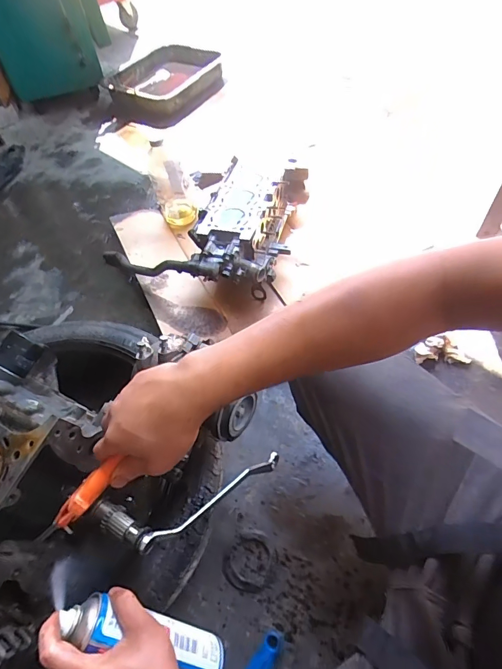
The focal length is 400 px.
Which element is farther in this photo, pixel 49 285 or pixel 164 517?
pixel 49 285

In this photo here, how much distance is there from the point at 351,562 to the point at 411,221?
85.1 centimetres

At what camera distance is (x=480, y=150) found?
0.880 m

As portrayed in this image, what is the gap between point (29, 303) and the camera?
1.117 m

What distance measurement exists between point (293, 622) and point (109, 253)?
41.47 inches

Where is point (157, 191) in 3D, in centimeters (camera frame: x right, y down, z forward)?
(-28.4, -43.6, 120.9)

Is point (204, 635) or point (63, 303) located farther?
point (63, 303)

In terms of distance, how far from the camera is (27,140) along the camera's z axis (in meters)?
1.722

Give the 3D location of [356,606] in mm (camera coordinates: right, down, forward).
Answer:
(179, 462, 674)

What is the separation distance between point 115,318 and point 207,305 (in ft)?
0.800

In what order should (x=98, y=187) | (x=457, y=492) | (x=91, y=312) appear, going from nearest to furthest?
(x=457, y=492), (x=91, y=312), (x=98, y=187)

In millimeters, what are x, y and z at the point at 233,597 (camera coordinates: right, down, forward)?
(-31, 456, 687)

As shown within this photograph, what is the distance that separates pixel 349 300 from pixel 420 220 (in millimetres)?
889

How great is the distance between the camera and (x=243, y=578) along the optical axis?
2.297ft

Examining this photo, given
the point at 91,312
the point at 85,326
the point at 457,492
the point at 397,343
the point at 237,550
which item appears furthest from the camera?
the point at 91,312

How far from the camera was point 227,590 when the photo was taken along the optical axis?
694mm

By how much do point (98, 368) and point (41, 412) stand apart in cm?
22.6

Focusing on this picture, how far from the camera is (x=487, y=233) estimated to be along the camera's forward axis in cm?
100.6

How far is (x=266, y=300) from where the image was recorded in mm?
1056

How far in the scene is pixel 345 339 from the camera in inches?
13.20

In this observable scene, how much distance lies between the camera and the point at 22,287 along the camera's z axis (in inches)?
46.25

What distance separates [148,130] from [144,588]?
5.541ft

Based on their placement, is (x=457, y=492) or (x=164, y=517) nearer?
(x=457, y=492)
